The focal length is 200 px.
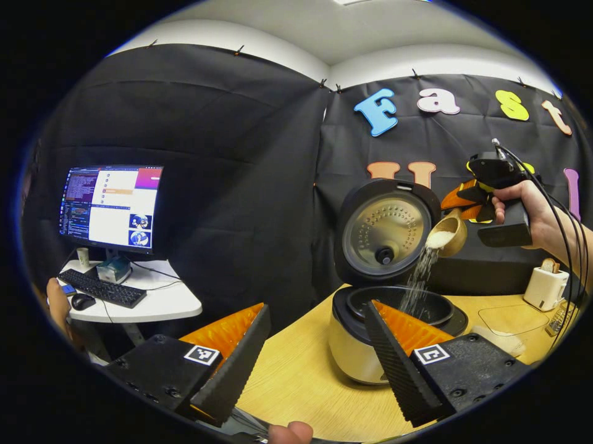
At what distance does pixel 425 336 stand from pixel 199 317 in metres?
0.923

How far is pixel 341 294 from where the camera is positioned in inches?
13.10

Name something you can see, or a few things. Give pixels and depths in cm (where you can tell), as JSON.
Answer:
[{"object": "open rice cooker", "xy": [353, 345], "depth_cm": 19.9}, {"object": "tilted wooden spoon", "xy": [448, 233]}]

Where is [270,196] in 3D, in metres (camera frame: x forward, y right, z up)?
(0.884, -0.122, 0.132)

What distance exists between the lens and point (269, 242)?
2.878 feet

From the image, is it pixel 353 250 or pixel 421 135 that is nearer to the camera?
pixel 353 250

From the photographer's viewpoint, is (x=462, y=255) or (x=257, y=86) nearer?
(x=462, y=255)

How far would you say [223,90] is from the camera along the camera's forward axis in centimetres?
63.3

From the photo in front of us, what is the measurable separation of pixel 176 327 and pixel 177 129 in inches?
36.56

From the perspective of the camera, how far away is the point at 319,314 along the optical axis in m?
0.480

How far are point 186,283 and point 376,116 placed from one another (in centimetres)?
129.0

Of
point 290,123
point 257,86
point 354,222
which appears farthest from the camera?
point 290,123

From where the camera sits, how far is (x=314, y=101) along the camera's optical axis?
0.975m

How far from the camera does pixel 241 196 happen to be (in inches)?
32.43

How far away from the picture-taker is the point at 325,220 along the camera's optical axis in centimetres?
94.5

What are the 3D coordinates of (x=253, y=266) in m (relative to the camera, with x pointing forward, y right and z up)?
(0.854, -0.198, -0.225)

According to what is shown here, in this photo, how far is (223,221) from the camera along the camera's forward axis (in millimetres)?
791

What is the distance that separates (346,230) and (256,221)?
1.925ft
